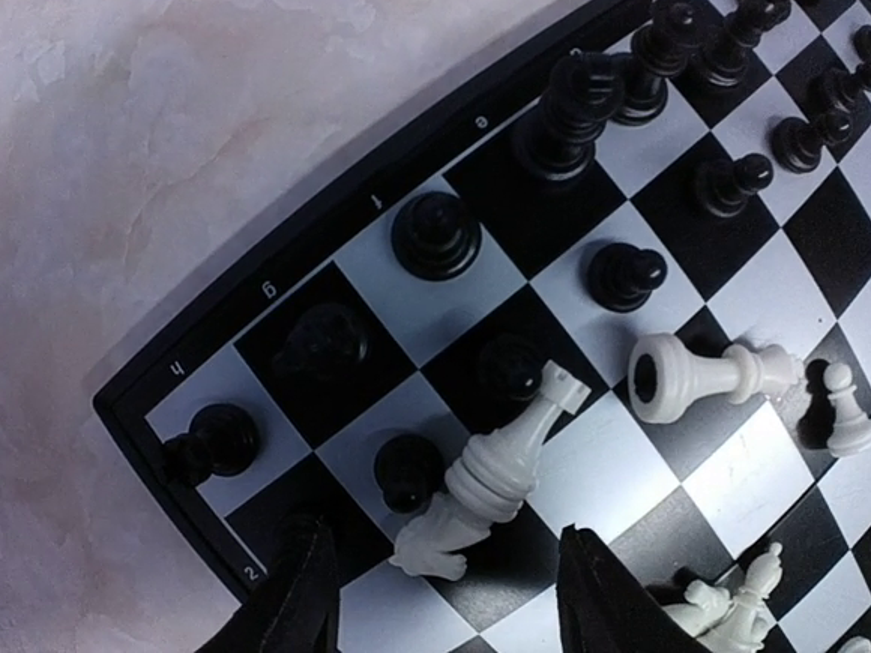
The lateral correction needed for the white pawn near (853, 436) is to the right.
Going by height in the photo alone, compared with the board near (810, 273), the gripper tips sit lower.
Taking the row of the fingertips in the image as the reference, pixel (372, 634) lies below it.
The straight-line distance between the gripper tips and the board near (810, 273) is 114 millimetres.
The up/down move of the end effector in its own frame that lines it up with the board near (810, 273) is 40 millimetres up.
